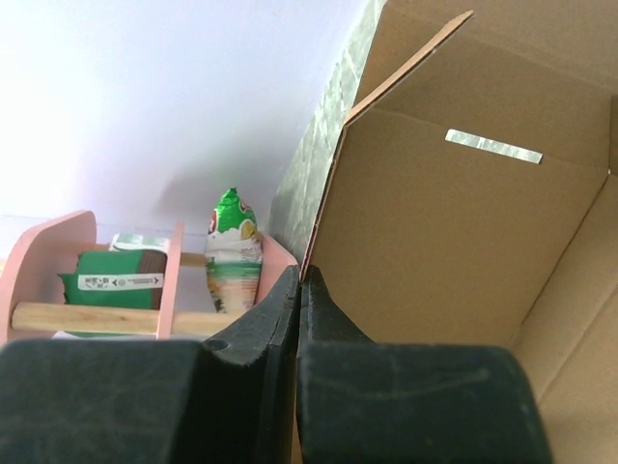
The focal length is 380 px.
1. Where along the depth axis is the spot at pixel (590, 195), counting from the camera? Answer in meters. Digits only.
0.179
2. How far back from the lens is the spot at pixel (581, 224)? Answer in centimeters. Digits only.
18.5
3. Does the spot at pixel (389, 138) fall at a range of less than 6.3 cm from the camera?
No
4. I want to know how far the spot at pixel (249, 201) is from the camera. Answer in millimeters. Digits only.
877
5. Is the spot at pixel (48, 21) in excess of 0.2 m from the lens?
Yes
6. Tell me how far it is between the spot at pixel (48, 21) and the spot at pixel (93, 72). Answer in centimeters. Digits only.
7.9
